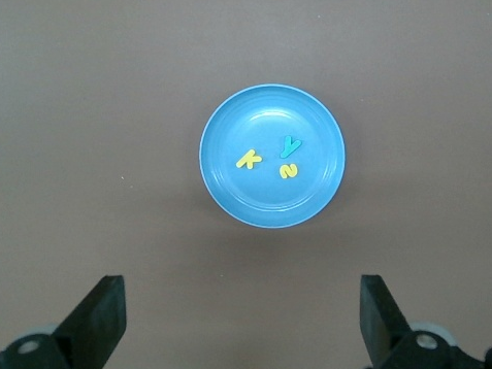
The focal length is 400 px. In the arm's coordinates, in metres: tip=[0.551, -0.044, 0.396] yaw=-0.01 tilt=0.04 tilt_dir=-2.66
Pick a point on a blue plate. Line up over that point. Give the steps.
Blue plate: pixel (271, 146)
Going straight down, the gripper lands at: (273, 147)
Error right in the picture: about -0.002 m
Error up in the picture: about 0.000 m
Picture right, in the arm's axes = (cos(yaw), sin(yaw)) = (cos(-0.01), sin(-0.01)) = (1.000, -0.010)
Picture up, in the arm's axes = (-sin(yaw), cos(yaw)) = (0.010, 1.000)
Move = error right * picture right + error up * picture up = -0.002 * (1.000, -0.010) + 0.000 * (0.010, 1.000) = (-0.002, 0.000) m
Target = tip + move = (0.551, -0.044) + (-0.002, 0.000) = (0.549, -0.044) m
Length of the move = sqrt((-0.002)^2 + 0.000^2) = 0.002 m
Lined up before the move (within 0.02 m)? 0.002 < 0.02, so yes
